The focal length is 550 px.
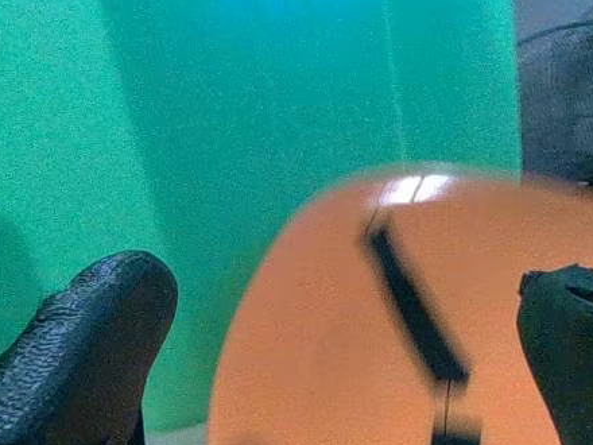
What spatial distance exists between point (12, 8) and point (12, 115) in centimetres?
5.9

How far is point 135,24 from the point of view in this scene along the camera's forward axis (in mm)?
325

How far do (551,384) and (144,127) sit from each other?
0.297 m

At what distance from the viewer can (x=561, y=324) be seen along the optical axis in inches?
3.44

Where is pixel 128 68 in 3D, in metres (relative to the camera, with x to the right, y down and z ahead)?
(-0.100, -0.092, 0.330)

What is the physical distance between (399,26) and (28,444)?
0.343 meters

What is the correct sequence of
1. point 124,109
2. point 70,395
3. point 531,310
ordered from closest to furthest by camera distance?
point 70,395 < point 531,310 < point 124,109

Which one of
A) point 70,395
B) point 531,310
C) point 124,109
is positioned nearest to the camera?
point 70,395

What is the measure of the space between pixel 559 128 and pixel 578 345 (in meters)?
0.662

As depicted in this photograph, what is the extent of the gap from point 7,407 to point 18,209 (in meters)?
0.313

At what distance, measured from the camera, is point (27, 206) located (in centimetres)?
33.8

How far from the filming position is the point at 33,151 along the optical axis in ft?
1.088

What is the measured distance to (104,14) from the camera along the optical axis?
12.64 inches

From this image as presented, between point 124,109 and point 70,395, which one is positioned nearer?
point 70,395

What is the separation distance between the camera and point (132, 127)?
0.338m

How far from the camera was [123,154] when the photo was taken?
34.1 cm

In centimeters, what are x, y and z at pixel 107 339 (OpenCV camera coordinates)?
(-2.6, 1.6, 7.4)

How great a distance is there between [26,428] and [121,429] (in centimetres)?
2.4

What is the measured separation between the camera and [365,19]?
1.141 ft

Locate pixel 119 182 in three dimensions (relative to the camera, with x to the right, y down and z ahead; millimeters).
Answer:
(-111, -25, 344)

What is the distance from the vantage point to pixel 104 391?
0.073m
